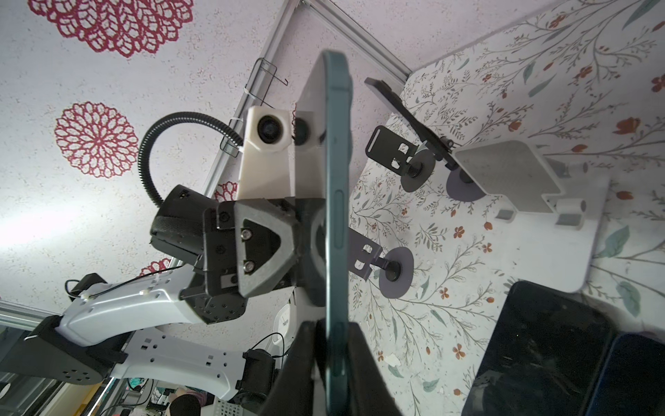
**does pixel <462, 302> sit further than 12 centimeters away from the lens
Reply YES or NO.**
YES.

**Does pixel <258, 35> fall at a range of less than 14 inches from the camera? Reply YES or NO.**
NO.

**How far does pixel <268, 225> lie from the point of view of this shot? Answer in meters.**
0.14 meters.

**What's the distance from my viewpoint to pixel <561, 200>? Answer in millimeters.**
198 millimeters.

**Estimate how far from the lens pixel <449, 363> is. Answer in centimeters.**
26 centimeters.

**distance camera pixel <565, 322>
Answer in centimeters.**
19 centimeters.

